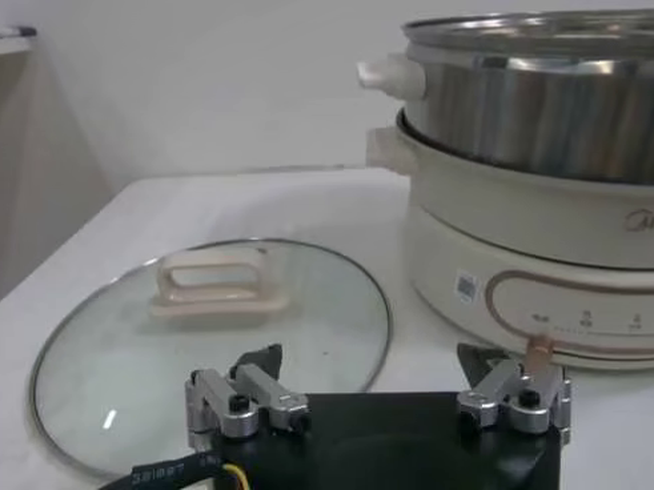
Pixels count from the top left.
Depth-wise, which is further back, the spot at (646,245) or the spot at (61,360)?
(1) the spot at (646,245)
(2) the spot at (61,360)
2
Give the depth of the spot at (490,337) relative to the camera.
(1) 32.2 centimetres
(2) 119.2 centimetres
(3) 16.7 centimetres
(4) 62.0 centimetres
1
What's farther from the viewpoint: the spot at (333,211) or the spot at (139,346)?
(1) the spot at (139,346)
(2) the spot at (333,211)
2
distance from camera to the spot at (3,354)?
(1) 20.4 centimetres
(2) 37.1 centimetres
2
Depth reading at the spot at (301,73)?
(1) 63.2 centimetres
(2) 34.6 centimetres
1
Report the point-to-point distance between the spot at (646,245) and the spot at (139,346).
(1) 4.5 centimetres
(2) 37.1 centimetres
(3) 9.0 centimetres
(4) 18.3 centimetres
2
